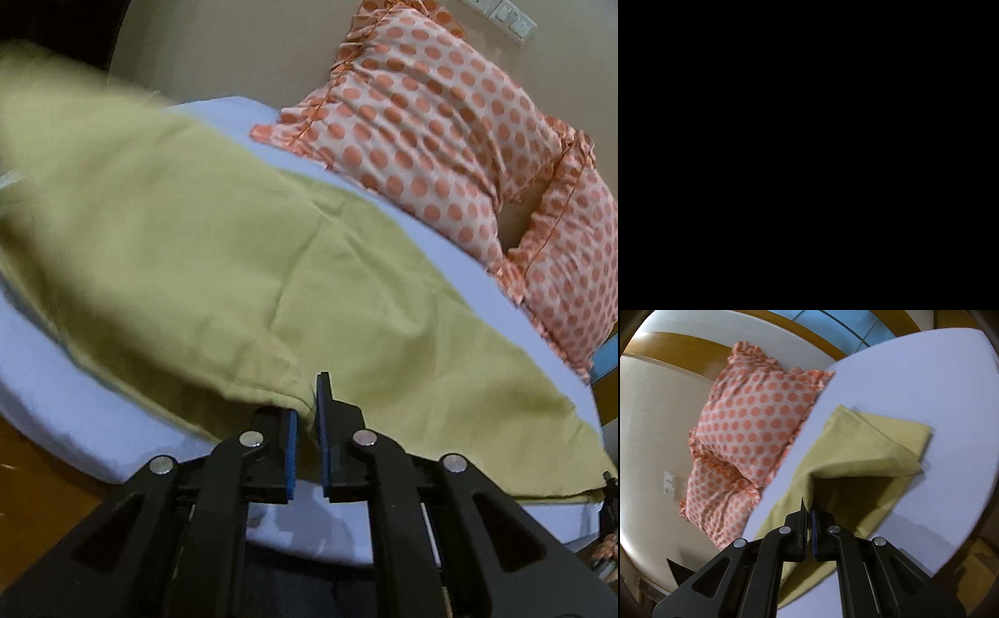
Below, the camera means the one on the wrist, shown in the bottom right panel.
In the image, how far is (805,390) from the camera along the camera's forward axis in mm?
391

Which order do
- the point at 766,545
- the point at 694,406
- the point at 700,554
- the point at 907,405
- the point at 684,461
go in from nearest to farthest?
the point at 766,545
the point at 907,405
the point at 694,406
the point at 684,461
the point at 700,554

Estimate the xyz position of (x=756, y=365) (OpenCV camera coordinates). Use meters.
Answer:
(-0.180, -0.335, 0.393)

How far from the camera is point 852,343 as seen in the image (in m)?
0.84

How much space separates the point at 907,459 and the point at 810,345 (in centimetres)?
67.9

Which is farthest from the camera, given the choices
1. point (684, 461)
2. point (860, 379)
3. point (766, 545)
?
point (684, 461)

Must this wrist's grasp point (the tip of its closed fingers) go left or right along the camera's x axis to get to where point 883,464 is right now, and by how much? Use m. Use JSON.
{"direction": "right", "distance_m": 0.056}

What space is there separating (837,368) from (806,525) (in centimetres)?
47.1

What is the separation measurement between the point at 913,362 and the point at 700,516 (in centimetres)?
89.1

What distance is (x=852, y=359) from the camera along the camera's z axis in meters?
0.32

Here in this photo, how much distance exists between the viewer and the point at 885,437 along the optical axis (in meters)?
0.12

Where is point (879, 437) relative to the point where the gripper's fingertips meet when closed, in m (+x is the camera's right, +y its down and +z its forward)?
(0.068, -0.064, 0.004)

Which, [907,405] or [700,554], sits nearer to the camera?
[907,405]

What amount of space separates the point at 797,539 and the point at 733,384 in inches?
19.54

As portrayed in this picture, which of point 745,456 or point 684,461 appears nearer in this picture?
point 745,456

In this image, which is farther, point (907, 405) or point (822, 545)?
point (907, 405)

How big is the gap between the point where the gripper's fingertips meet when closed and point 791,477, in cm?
18.2

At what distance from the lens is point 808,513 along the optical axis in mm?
101

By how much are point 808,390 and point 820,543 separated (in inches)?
16.39

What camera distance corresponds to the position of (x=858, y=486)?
138 mm

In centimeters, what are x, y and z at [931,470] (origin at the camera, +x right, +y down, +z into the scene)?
(9.4, 0.5, 8.3)

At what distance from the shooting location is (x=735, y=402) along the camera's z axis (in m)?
0.39

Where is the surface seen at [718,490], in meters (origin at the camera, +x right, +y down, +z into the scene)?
(-0.399, 0.114, 0.545)

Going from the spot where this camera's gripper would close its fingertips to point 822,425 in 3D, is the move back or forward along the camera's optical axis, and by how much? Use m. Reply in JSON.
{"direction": "forward", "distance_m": 0.161}

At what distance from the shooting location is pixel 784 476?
35.5cm

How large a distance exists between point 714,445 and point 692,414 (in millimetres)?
235

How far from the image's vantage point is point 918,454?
0.09 meters
